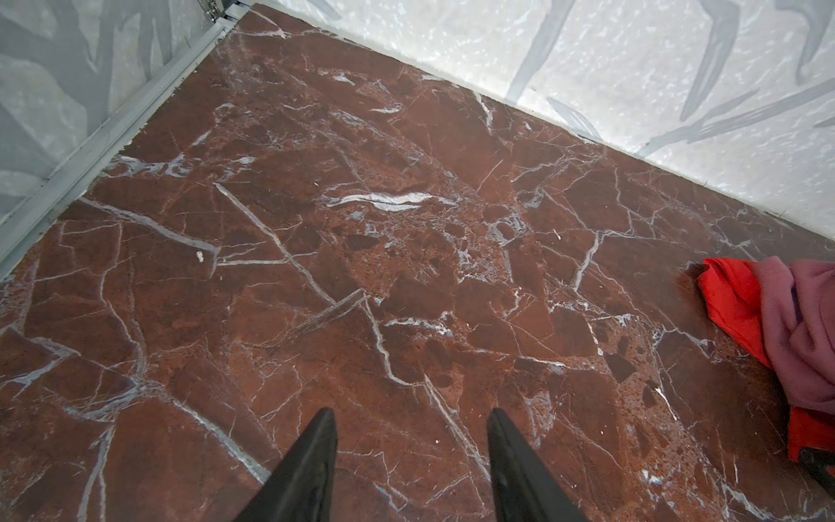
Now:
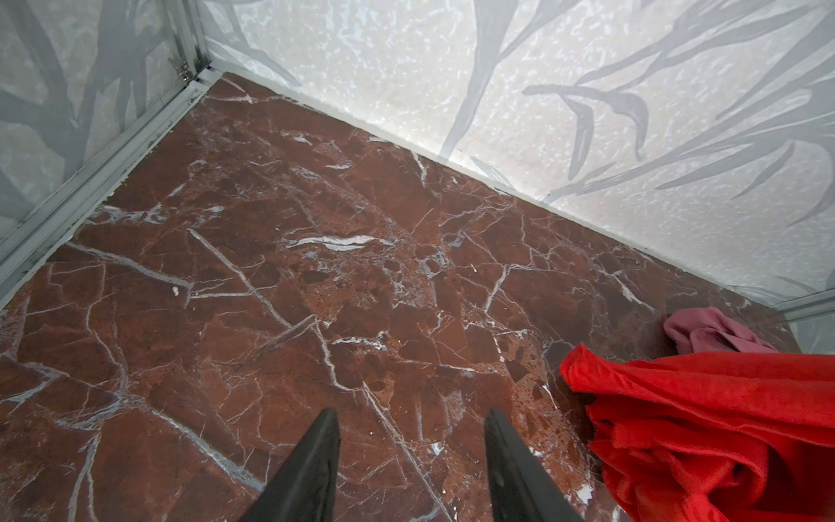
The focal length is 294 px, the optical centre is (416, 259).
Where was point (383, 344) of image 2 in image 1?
[447, 328]
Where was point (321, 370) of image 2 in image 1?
[372, 358]
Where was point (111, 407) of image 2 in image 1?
[126, 394]
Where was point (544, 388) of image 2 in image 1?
[658, 391]
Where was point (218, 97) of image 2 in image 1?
[247, 31]
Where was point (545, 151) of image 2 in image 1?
[652, 81]
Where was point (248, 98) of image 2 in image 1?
[281, 32]
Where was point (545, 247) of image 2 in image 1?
[647, 209]
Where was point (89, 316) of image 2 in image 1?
[103, 284]
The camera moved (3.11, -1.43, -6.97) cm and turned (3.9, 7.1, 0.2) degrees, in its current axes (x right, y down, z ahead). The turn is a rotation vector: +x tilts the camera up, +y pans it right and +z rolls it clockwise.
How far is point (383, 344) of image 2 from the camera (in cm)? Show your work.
Match in image 1: (447, 328)
Lens distortion: small
Without the rotation = (447, 328) rotated by (-3.9, -7.1, -0.2) degrees = (411, 349)
Disparity in x = 411 - 383 = 28 px
Pixels from centre = 411 - 416 = -5 px
Depth = (focal length * move right - pixels from centre * move ahead) / disparity = (294 * 3.11 - (-5) * (-6.97)) / 28 = (914.34 - 34.85) / 28 = 879.49 / 28 = 31.4 cm
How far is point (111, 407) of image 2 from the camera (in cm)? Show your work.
Match in image 1: (126, 394)
Lens distortion: small, but non-square pixels can throw off triangulation
Depth by eye ~ 22.2 cm
